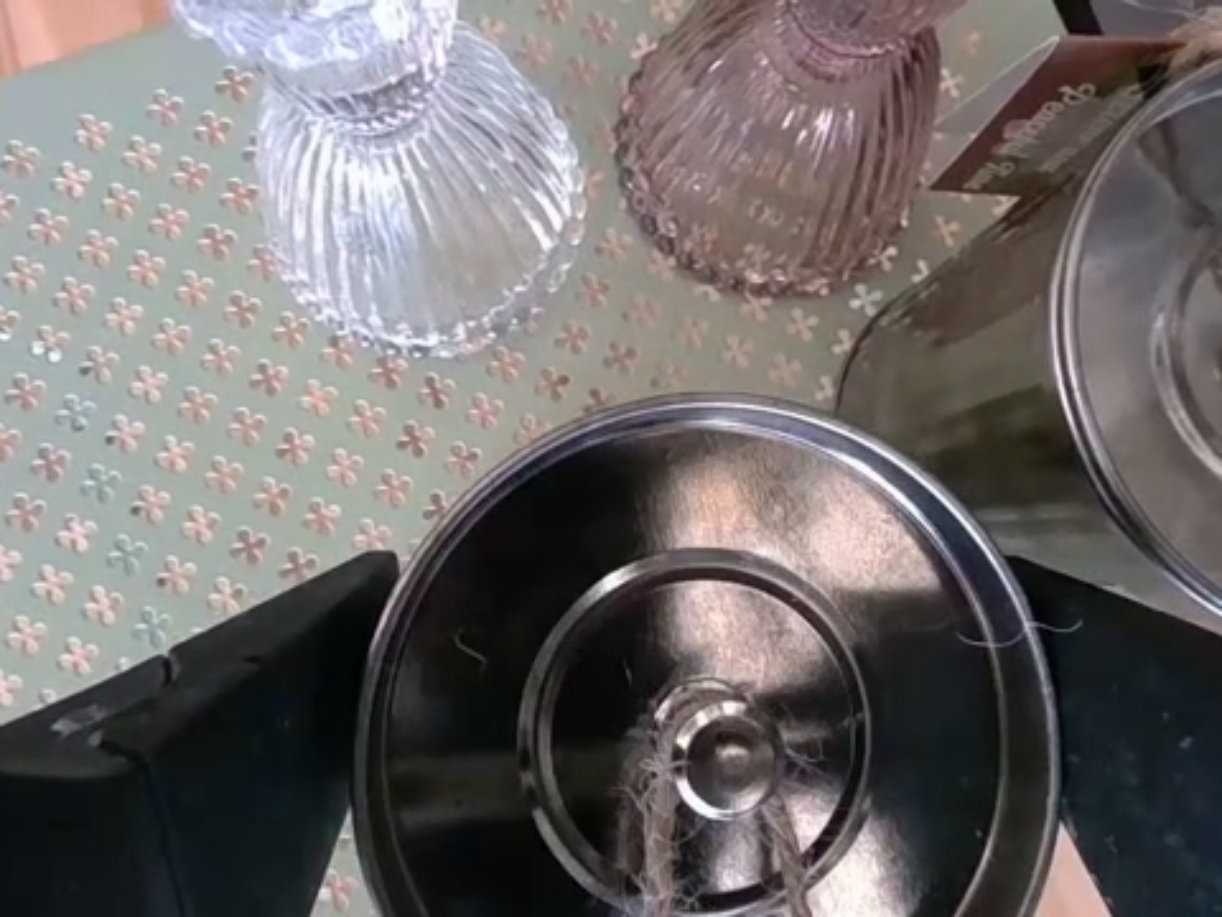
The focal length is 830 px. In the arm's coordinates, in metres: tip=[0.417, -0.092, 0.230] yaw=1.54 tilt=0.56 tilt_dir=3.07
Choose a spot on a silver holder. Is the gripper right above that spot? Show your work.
Silver holder: pixel (709, 666)
Where the gripper would land: (696, 610)
Offset right in the image: about -0.002 m
Offset up in the image: about -0.007 m
Image right, in the arm's axes = (cos(yaw), sin(yaw)) = (cos(1.54), sin(1.54)) = (0.031, 1.000)
Image up, in the arm's axes = (-sin(yaw), cos(yaw)) = (-1.000, 0.031)
Move = offset right * image right + offset up * image up = -0.002 * (0.031, 1.000) + (-0.007) * (-1.000, 0.031) = (0.007, -0.002) m
Target = tip + move = (0.417, -0.092) + (0.007, -0.002) = (0.424, -0.094) m
Distance to move = sqrt(0.007^2 + (-0.002)^2) = 0.007 m
Lined up (within 0.02 m)? 0.007 < 0.02, so yes
